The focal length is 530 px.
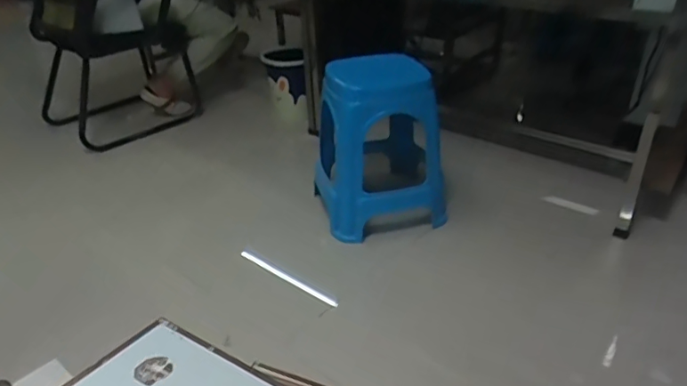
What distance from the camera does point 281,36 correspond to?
2831 mm

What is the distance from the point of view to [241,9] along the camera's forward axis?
275.6 centimetres

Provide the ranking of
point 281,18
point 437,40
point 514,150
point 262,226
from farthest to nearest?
point 281,18 → point 437,40 → point 262,226 → point 514,150

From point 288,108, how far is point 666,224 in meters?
1.36

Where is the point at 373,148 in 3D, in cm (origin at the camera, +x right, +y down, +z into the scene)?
(9.3, -14.0, 166.6)

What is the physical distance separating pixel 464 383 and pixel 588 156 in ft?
3.47

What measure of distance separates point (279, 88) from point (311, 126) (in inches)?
8.55

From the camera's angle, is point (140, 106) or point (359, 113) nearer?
point (359, 113)

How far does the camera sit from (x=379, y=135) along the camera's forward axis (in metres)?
1.60

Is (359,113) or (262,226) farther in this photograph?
(262,226)

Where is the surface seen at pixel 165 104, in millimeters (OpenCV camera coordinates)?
(-715, -356, 2149)

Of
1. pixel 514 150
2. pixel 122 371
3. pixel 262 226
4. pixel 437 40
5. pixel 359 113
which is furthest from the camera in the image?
pixel 437 40

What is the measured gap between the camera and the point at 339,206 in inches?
57.65

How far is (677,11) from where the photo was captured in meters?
1.17

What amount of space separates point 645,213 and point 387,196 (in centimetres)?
75.7

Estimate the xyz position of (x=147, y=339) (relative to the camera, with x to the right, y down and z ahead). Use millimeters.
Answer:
(-155, 116, 422)

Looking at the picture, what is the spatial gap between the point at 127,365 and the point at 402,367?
1.96 meters

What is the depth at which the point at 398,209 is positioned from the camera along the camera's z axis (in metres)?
1.47

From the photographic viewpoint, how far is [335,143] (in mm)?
1515

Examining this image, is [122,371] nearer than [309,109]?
Yes

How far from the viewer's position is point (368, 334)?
2.21 m

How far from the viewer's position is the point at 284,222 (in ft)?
6.41

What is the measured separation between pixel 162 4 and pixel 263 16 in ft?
2.88
